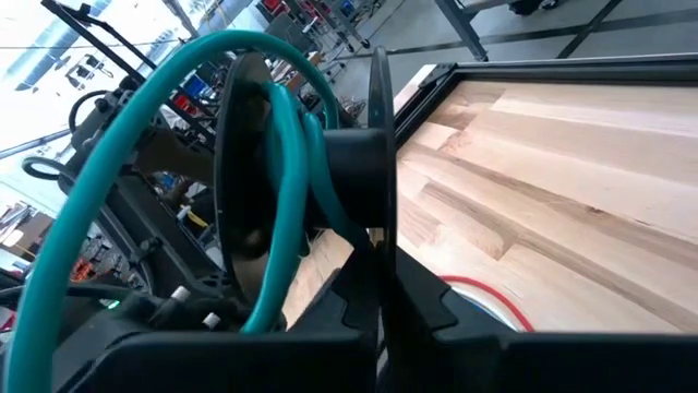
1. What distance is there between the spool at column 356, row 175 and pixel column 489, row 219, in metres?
0.321 m.
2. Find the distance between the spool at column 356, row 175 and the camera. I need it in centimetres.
10.5 cm.
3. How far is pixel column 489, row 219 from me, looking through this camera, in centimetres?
38.6 cm.
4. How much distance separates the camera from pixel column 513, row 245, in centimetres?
34.4 cm.
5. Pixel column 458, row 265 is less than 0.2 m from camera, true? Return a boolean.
False
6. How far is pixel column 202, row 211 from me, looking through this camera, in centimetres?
243.4 cm.
